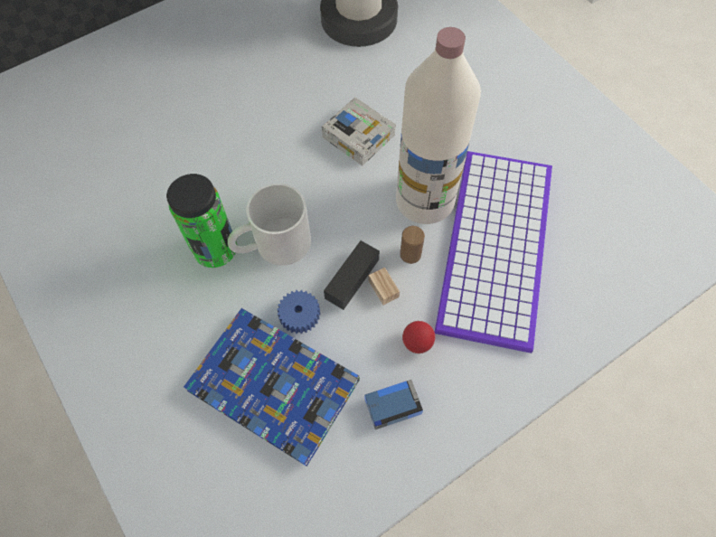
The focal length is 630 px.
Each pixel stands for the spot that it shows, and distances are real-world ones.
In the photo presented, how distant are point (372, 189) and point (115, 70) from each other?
493 millimetres

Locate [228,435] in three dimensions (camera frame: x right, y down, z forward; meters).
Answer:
(-0.162, 0.208, 0.782)

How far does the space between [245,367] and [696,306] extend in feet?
5.13

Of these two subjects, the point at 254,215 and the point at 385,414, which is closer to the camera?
the point at 385,414

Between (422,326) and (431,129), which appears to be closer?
(431,129)

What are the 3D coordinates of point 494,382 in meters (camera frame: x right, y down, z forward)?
(0.177, 0.148, 0.809)

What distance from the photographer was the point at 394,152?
97.4cm

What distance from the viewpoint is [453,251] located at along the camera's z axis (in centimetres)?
87.9

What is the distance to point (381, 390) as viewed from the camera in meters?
0.78

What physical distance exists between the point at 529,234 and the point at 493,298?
116mm

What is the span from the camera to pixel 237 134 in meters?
0.99

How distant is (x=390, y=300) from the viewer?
0.86m

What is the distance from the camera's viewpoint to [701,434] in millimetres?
1692

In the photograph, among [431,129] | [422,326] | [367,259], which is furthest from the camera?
[367,259]

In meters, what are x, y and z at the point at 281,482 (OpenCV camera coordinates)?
(-0.092, 0.258, 0.756)

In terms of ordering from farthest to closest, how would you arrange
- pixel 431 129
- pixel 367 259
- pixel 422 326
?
pixel 367 259 > pixel 422 326 > pixel 431 129

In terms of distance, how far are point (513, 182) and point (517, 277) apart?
158 mm

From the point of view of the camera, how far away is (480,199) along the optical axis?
914 mm

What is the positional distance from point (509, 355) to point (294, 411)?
29.0cm

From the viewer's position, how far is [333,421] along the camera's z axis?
0.79 meters

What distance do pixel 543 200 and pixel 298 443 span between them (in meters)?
0.49

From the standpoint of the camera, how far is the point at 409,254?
86.1 cm
